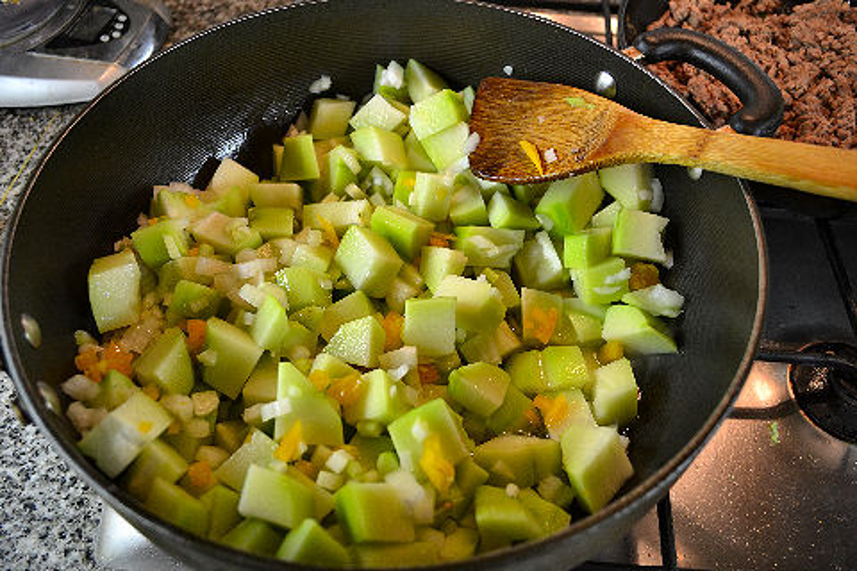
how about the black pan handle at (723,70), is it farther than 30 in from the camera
No.

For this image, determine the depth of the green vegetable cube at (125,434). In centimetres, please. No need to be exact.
I'd estimate 47 cm.

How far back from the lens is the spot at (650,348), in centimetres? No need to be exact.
Roughly 55 cm from the viewpoint.

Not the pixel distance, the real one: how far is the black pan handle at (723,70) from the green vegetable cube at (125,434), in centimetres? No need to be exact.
Somewhere around 31 cm.

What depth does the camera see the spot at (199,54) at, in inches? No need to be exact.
Its depth is about 23 in.

